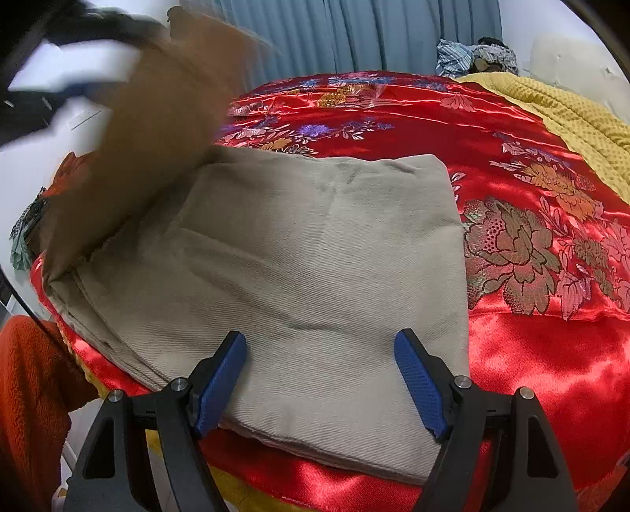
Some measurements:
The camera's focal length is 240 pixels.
Is point (500, 257) less than 5.6 cm away from where the picture was taken? (Y/N)
N
Tell me how far into the scene point (212, 286) sits, measured from the camera.
12.5 cm
Is it point (357, 342) or point (317, 274) that's farther from the camera?
point (317, 274)
Estimate depth: point (350, 260).
12.5 cm
